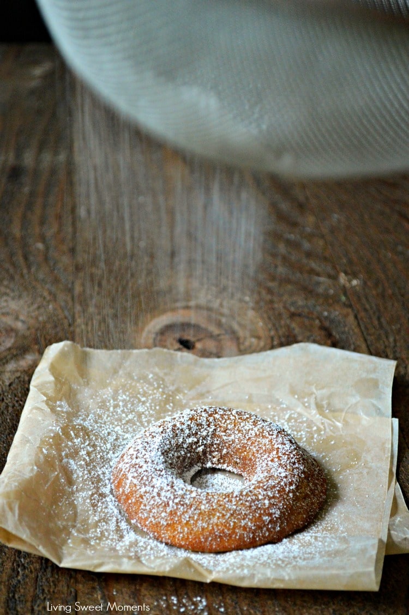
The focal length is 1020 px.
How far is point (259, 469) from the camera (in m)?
0.414
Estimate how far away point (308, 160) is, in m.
0.505
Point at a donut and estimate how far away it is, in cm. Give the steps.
Location: (218, 513)
Endpoints: (111, 476), (325, 485)
Size in pixels = √((325 - 111)² + (485 - 476)²) = 214 px
True size ≈ 8.4 cm
Depth = focal length · true size / size in pixels = 1020 · 8.4 / 214 = 40.0 cm
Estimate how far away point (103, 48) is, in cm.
52.9
